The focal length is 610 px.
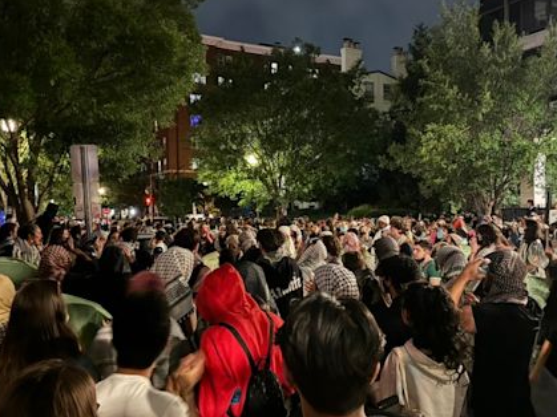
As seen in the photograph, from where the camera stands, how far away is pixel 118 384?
2.66 meters

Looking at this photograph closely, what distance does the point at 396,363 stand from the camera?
3343 millimetres

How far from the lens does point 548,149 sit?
21.7 metres

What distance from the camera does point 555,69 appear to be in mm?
22255

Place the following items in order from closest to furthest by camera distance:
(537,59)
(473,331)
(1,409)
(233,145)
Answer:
(1,409), (473,331), (537,59), (233,145)

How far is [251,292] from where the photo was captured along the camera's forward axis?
6.24 m

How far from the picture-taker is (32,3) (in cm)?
1379

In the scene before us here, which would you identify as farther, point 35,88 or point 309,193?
point 309,193

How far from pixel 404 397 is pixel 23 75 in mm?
12581

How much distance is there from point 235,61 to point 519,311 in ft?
108

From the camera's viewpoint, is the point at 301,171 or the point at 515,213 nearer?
the point at 515,213

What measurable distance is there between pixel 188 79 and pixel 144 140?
15.1 feet

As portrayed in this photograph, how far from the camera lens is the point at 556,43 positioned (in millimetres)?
22438

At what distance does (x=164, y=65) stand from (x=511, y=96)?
1304 cm

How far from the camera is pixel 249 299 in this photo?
12.1ft

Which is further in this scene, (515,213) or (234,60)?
(234,60)

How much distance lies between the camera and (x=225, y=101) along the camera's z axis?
3495 centimetres

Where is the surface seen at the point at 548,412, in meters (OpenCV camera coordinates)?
(2.27, 1.72, 5.01)

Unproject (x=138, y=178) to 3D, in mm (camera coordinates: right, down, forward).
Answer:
(-15799, -3372, 69841)

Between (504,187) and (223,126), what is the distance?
57.8 feet

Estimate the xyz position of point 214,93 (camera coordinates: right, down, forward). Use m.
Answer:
(-3.61, -6.54, 35.05)

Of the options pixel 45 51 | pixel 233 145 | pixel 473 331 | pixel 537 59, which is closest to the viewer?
pixel 473 331

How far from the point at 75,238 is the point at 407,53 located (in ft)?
97.1
